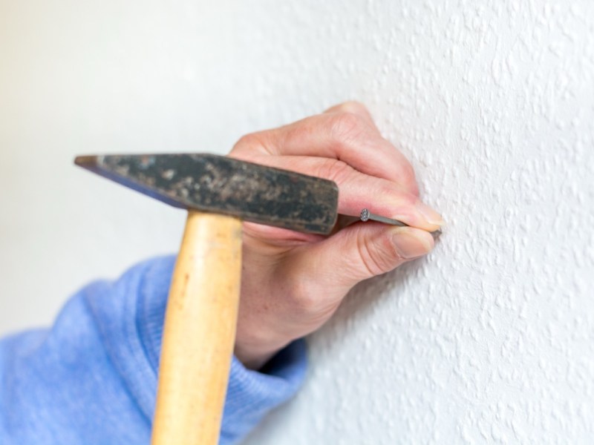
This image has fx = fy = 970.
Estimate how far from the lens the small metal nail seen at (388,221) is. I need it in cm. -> 38.6
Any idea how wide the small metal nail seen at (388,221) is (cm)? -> 0.2
